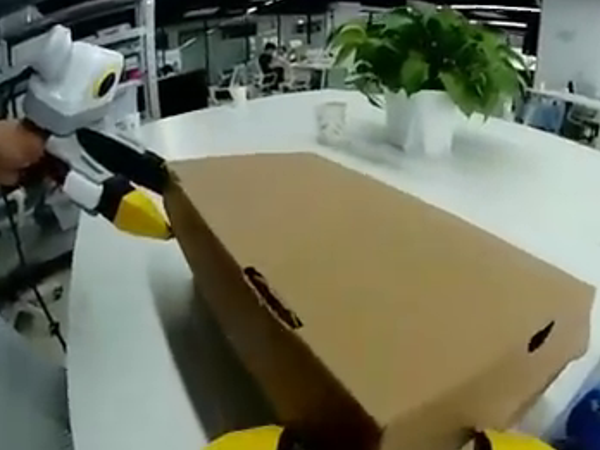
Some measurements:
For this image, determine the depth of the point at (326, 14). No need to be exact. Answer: 609 cm
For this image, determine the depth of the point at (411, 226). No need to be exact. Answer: 18 cm
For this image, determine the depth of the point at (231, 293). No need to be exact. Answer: 14 cm
